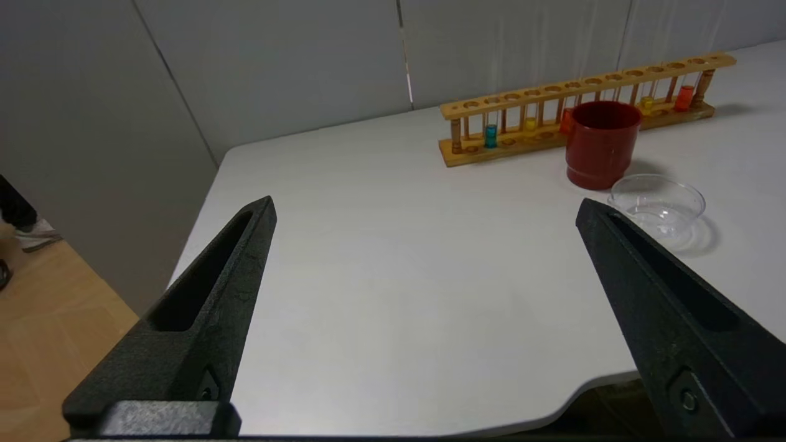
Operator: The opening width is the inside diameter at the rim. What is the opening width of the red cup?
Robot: 0.074 m
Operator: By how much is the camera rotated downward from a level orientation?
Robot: 42°
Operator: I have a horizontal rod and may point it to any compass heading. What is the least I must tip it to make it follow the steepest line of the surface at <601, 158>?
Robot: 90°
